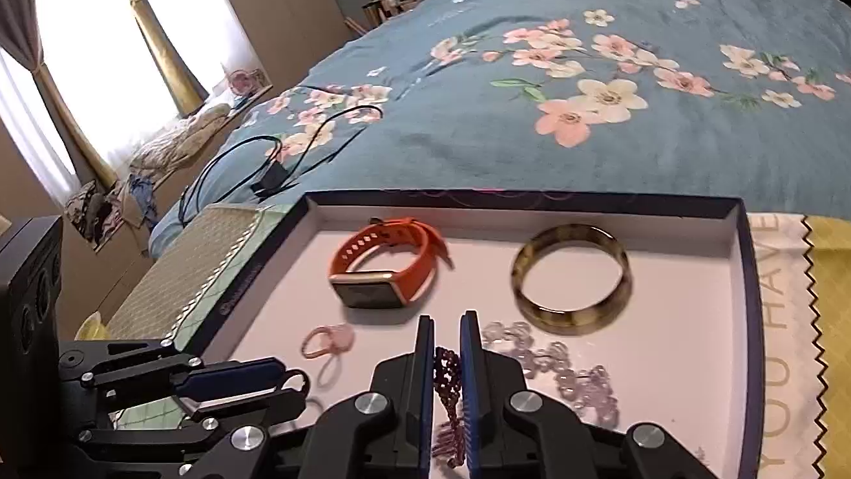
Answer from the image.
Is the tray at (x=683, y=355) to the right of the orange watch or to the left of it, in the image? Right
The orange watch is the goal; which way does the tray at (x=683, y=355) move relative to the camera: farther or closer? Farther
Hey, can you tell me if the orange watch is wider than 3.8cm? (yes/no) Yes
